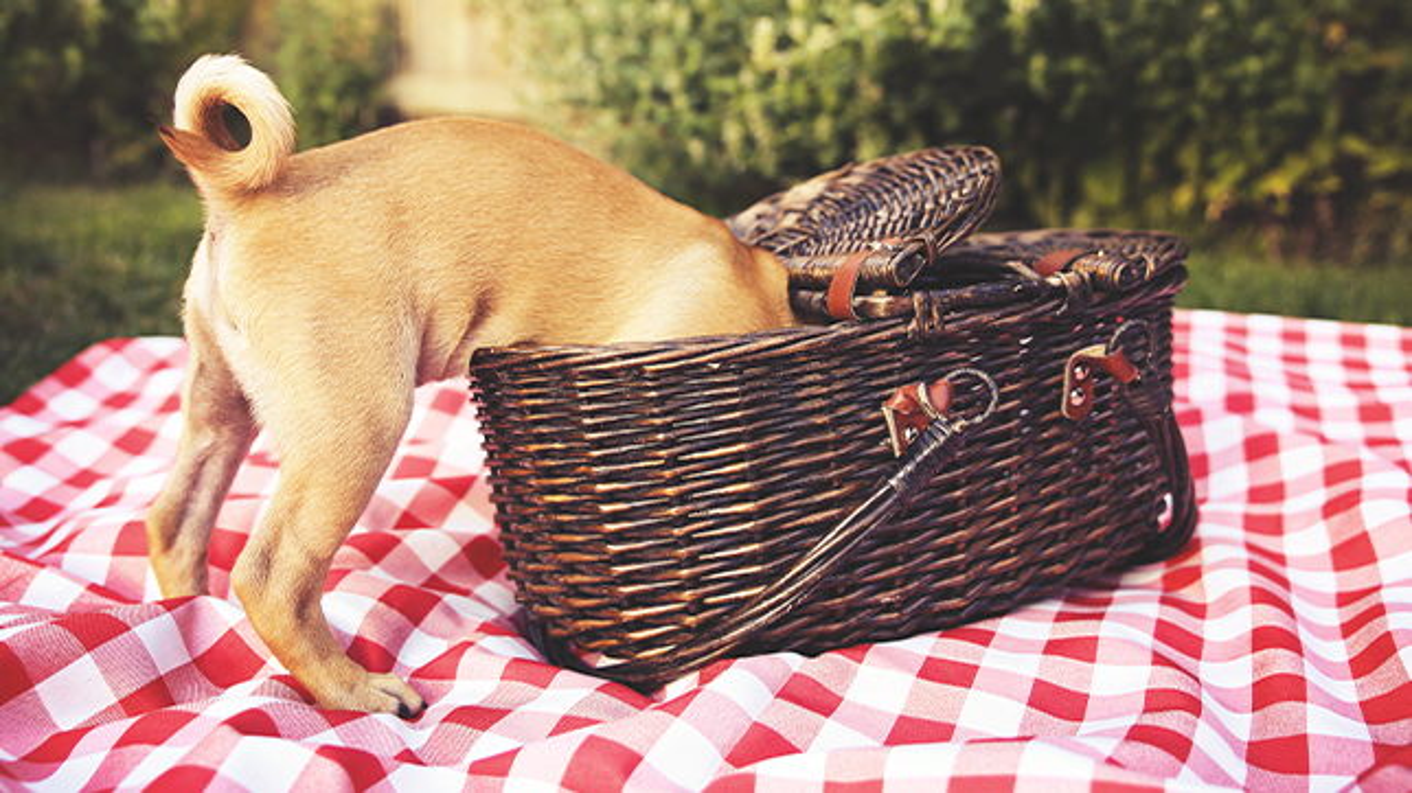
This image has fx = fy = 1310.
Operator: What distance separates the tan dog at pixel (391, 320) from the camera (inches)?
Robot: Around 27.6 in.
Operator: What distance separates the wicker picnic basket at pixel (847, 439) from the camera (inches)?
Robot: Around 27.9 in.
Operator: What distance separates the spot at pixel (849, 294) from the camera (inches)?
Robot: Around 27.9 in.
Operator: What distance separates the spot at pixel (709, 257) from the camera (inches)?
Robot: Around 31.7 in.
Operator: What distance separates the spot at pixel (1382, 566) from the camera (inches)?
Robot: Around 32.7 in.
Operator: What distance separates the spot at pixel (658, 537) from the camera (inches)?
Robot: Around 27.7 in.
